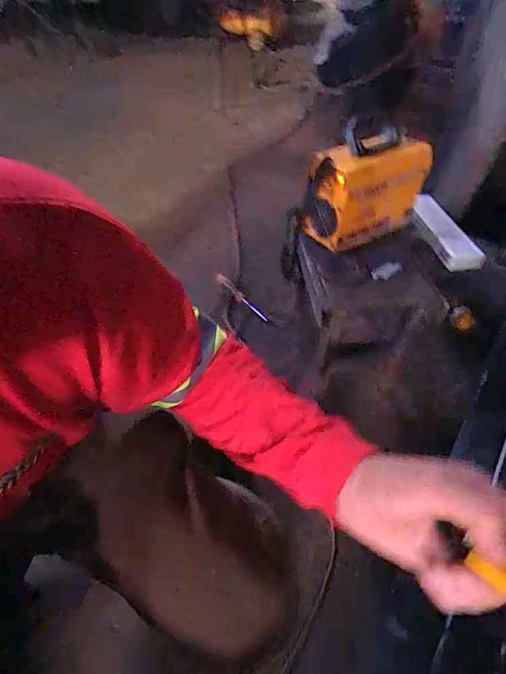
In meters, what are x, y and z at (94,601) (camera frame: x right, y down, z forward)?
(-0.255, 0.426, 0.630)

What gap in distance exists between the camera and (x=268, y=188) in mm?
978

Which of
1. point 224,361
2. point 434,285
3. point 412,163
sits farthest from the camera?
point 434,285

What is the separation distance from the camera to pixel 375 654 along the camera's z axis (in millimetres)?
555

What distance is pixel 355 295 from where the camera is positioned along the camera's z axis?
3.014 ft

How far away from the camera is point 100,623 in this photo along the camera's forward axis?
2.026 ft

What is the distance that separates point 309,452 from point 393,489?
7.0 cm

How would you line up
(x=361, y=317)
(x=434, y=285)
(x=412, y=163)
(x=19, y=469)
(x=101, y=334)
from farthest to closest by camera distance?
(x=434, y=285), (x=361, y=317), (x=412, y=163), (x=19, y=469), (x=101, y=334)

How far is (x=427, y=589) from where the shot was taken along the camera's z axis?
24.3 cm

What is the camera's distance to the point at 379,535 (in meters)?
0.262

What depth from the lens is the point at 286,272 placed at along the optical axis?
1.088 metres

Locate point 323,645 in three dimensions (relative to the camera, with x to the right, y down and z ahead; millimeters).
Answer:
(104, 458, 582)

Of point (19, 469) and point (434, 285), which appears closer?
point (19, 469)

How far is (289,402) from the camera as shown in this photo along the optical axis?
32.7 centimetres

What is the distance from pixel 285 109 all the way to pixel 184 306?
0.697m

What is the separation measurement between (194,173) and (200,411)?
2.931 ft

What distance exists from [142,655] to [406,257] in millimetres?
1013

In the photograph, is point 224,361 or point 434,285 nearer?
point 224,361

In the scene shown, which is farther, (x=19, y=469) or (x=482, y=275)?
(x=482, y=275)

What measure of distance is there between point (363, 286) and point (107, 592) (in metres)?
0.771

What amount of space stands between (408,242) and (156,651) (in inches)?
39.79

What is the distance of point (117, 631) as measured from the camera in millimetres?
617

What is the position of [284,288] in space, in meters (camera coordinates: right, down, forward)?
(0.092, -0.141, 1.129)
